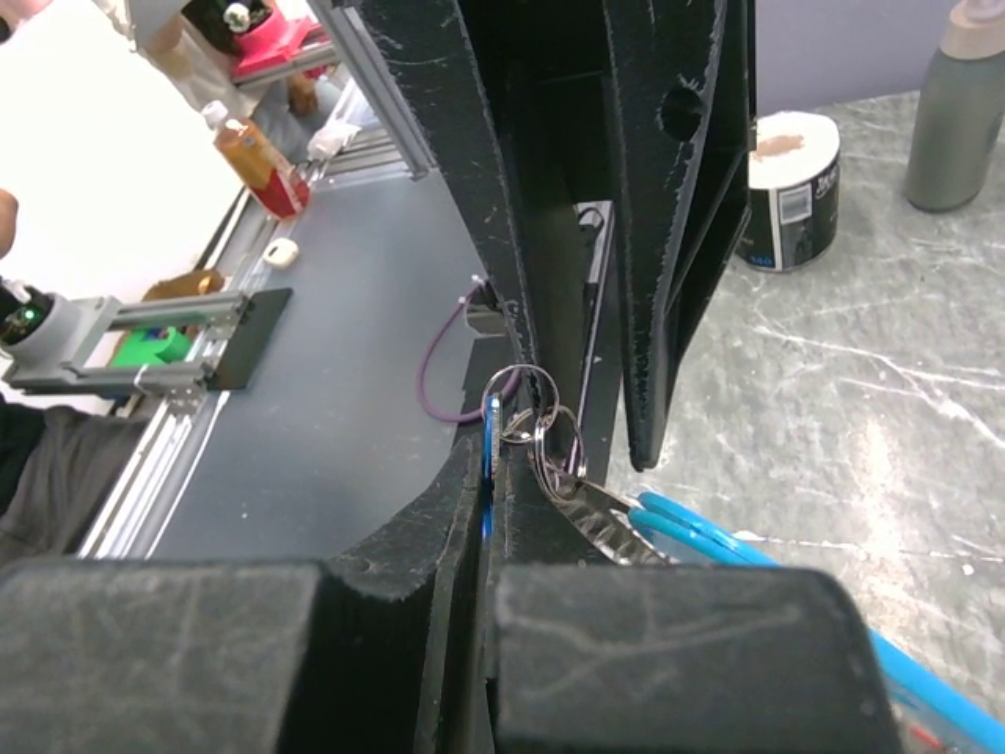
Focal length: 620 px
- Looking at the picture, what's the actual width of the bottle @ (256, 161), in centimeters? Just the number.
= 6.4
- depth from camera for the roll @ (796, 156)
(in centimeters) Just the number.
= 52.0
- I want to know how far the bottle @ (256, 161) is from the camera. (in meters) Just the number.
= 0.882
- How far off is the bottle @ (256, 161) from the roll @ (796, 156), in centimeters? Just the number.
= 71.9
